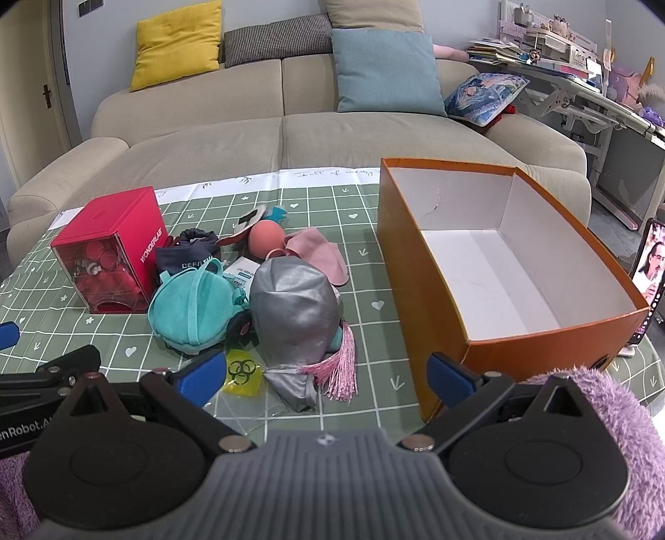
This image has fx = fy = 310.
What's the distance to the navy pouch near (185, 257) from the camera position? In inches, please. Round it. 13 in
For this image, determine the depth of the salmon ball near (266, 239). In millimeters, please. 385 mm
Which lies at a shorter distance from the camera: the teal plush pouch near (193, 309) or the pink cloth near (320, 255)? the teal plush pouch
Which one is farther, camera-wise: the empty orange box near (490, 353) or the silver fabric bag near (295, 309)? the silver fabric bag
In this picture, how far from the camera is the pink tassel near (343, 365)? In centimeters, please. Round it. 27 cm
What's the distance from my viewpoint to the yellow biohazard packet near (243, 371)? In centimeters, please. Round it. 28 cm
